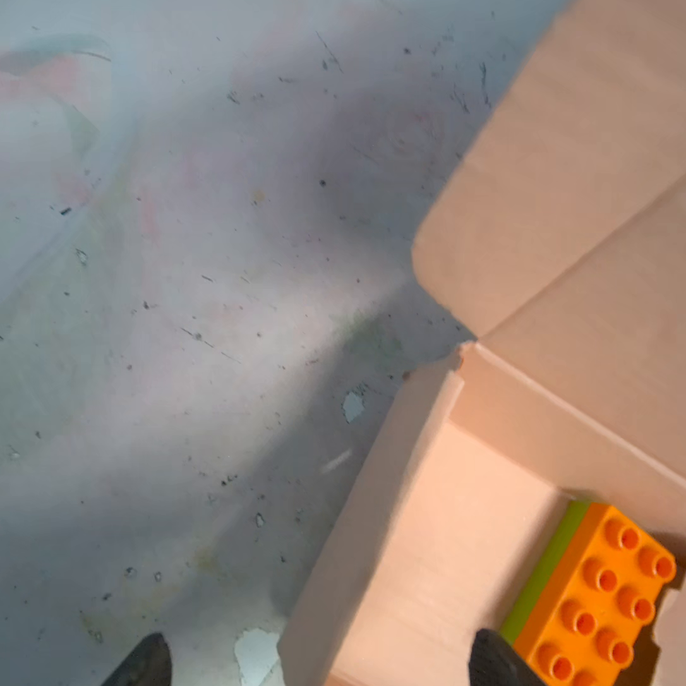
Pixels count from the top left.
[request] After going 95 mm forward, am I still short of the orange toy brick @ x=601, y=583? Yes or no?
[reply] No.
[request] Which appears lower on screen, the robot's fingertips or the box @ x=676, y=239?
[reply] The robot's fingertips.
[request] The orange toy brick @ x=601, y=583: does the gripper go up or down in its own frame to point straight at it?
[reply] Down.
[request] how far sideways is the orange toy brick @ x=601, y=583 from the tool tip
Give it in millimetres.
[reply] 102 mm to the right.
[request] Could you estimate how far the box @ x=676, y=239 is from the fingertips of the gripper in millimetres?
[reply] Approximately 103 mm.
